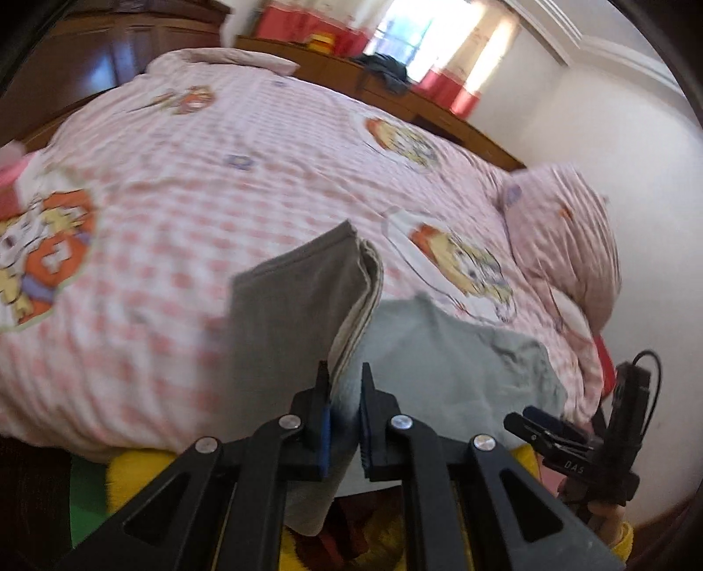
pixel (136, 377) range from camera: 16.0 cm
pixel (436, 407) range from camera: 25.2 cm
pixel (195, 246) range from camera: 25.6 cm
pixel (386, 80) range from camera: 163.2 cm
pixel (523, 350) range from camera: 34.6 cm
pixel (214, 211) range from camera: 30.3 cm
